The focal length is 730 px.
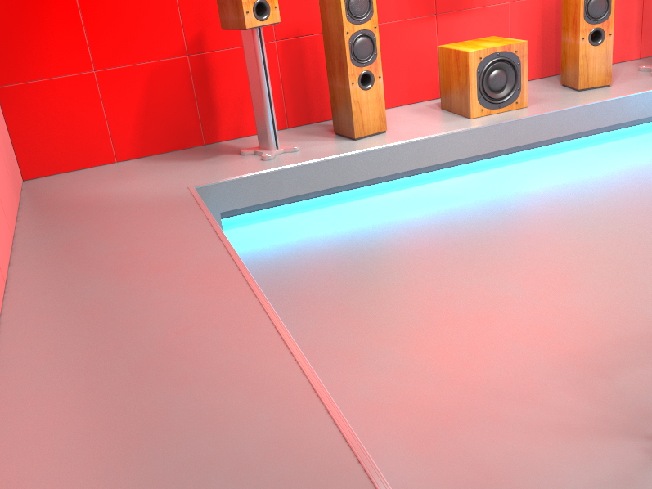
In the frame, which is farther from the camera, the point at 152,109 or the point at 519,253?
the point at 152,109

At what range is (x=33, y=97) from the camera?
12.4 ft

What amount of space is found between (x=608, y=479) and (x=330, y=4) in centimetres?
273

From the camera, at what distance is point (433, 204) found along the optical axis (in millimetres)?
3535

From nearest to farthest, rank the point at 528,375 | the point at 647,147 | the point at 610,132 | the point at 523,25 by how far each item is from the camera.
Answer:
the point at 528,375, the point at 647,147, the point at 610,132, the point at 523,25

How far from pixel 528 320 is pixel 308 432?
1.10 meters

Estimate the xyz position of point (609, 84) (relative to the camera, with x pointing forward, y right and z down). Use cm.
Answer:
(429, 166, -93)

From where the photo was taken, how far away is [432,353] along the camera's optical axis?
7.49 feet

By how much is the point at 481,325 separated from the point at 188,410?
1105 millimetres

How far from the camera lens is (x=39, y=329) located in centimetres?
221

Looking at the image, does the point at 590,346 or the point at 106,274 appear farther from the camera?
the point at 106,274

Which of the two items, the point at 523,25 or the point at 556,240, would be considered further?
the point at 523,25

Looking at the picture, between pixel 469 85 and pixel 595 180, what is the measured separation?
2.76ft

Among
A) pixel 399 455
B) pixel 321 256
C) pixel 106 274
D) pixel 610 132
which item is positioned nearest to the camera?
pixel 399 455

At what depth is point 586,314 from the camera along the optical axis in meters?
2.40

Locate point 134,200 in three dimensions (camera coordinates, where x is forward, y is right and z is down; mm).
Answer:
(3331, -878, -200)

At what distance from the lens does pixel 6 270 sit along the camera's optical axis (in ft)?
8.78

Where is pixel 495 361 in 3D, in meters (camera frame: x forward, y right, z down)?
(2.20, 0.52, 0.36)

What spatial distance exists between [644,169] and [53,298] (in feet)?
9.31

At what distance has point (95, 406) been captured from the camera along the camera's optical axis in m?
1.77

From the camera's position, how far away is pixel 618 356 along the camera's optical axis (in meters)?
2.15

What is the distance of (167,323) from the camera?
84.4 inches

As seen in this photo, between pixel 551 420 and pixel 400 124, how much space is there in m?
2.44
